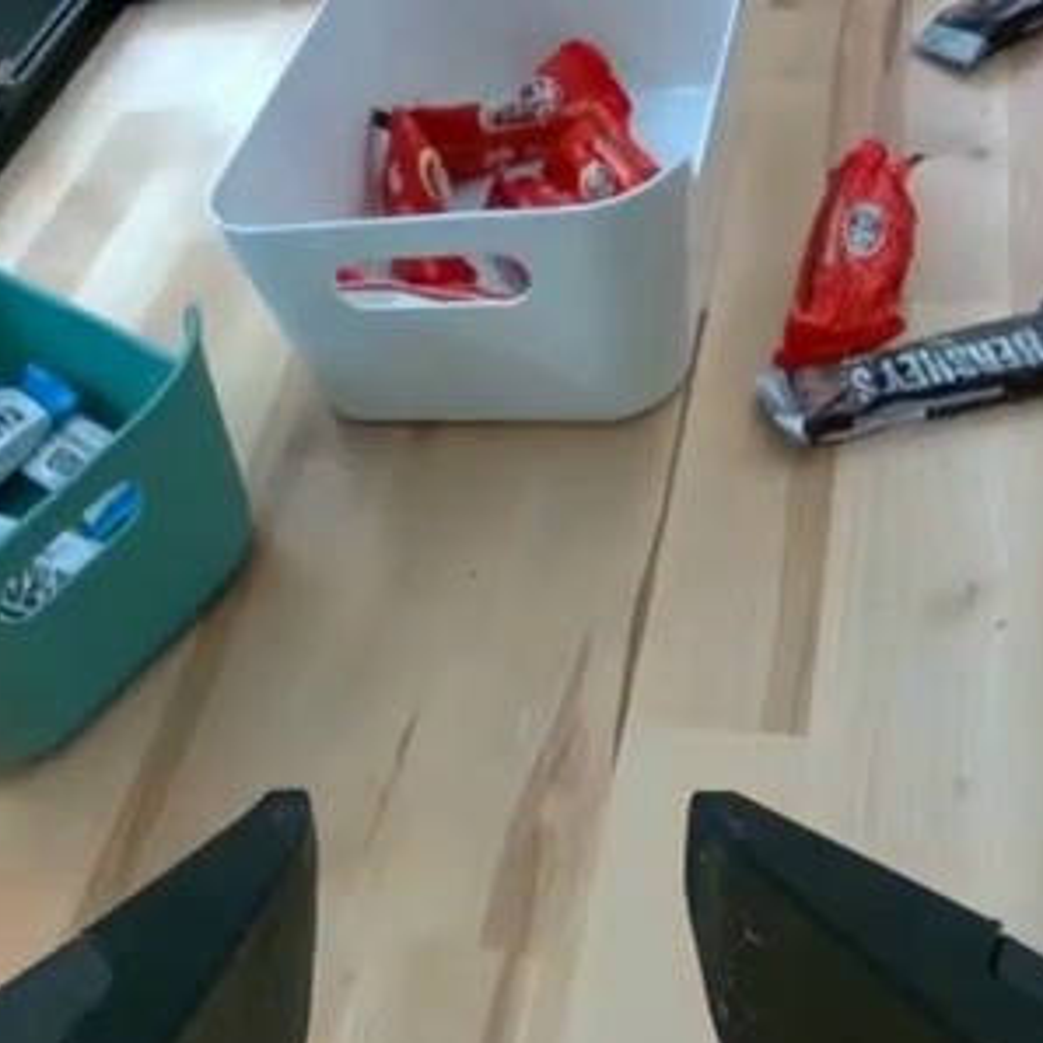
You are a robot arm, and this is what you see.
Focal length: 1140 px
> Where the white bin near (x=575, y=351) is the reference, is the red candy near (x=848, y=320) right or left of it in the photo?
right
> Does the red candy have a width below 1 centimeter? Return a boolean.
false
